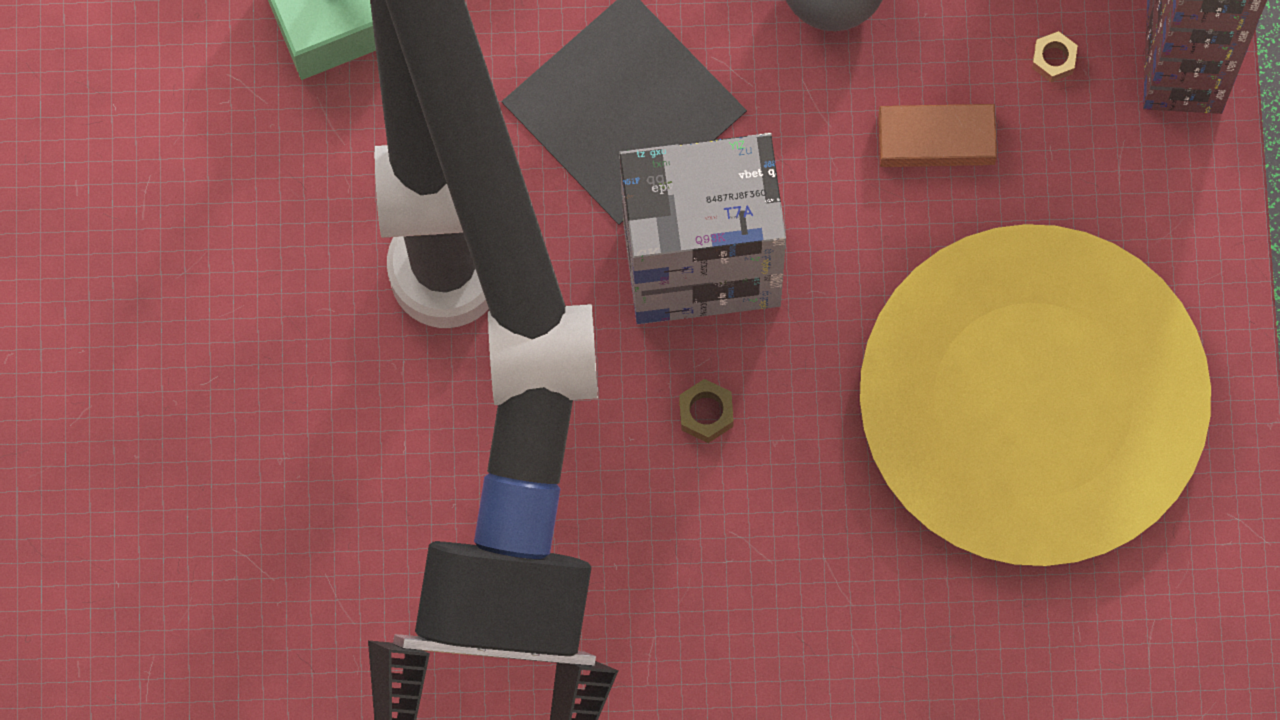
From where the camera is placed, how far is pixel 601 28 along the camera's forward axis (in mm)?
2806

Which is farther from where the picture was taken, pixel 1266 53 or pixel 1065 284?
pixel 1266 53

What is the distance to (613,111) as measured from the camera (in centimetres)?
279.3

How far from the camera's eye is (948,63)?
280.0 centimetres

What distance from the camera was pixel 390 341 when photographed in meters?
2.762

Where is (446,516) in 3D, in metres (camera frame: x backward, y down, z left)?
(-2.735, 0.096, 0.119)

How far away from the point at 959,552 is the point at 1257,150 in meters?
0.319

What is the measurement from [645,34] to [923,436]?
312 millimetres

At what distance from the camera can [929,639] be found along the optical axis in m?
2.713

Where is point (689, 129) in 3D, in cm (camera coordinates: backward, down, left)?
(-278.9, -14.4, -3.1)

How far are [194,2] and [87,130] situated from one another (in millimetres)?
107

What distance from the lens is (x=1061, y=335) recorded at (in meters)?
2.753

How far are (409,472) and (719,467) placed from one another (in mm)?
191

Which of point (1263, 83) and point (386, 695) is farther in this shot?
point (1263, 83)

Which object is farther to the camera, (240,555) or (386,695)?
(240,555)

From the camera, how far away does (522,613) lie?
8.176 ft

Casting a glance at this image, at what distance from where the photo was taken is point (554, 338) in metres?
2.476

